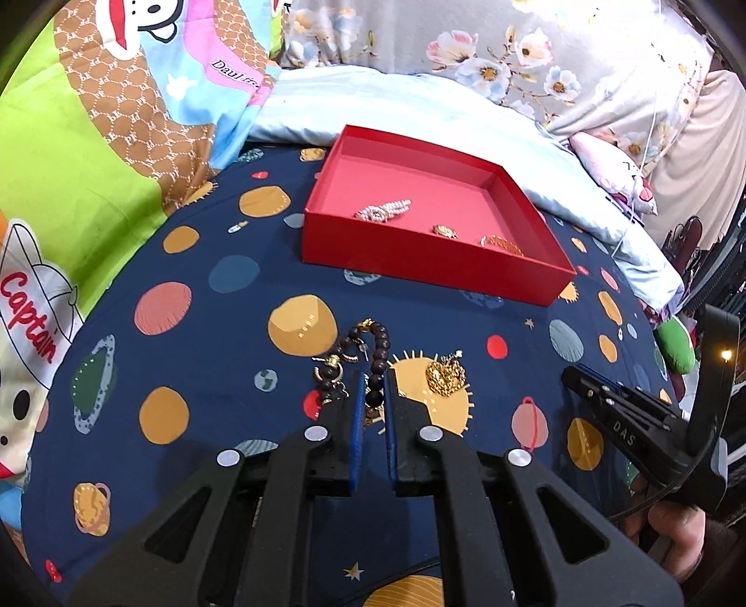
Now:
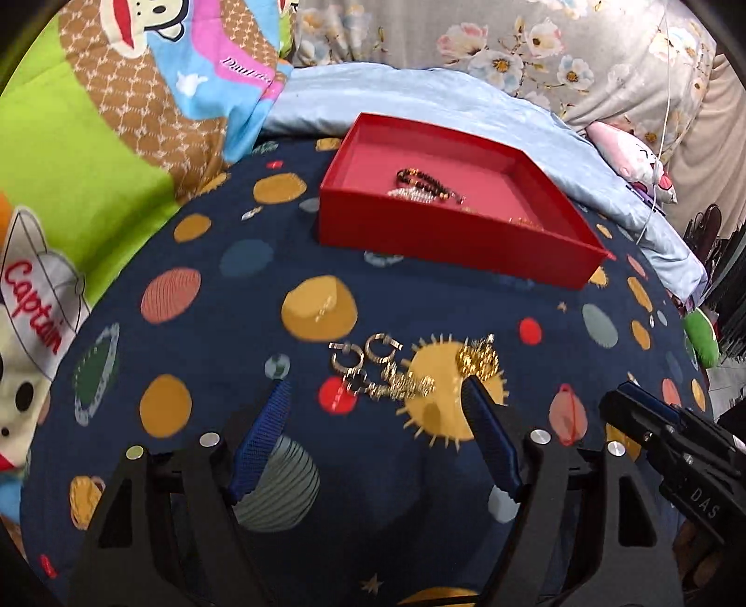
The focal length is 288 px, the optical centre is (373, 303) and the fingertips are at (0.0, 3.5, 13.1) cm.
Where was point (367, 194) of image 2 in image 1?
[347, 218]
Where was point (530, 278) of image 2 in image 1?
[500, 296]
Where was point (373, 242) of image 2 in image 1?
[352, 261]
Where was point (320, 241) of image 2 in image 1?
[303, 258]
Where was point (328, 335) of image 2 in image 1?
[311, 350]
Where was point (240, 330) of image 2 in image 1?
[230, 344]
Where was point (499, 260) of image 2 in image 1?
[471, 279]
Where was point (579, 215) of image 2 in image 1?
[551, 234]
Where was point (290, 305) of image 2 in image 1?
[275, 321]
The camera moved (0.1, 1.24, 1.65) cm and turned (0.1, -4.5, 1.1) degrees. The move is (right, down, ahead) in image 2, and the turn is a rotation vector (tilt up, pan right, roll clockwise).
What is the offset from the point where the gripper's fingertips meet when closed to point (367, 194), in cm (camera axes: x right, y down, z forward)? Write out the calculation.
Same point in image 1: (347, 218)
Lens distortion: too large to triangulate
Depth: about 17.2 cm
Right of the camera: about -0.4 cm
Down from the camera: about -6.9 cm
Offset = (right, down, depth) - fingertips = (-0.4, -6.9, 17.2) - (0.0, 3.5, 13.1) = (-0.4, -10.4, 4.1) cm
Between the fingers? no
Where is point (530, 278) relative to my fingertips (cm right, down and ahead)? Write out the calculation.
Same point in image 1: (500, 296)
Lens distortion: too large to triangulate
Depth: about 21.3 cm
Right of the camera: about 13.1 cm
Down from the camera: about -2.1 cm
Offset = (right, down, depth) - fingertips = (13.1, -2.1, 21.3) - (0.0, 3.5, 13.1) = (13.1, -5.6, 8.2) cm
Between the fingers? no
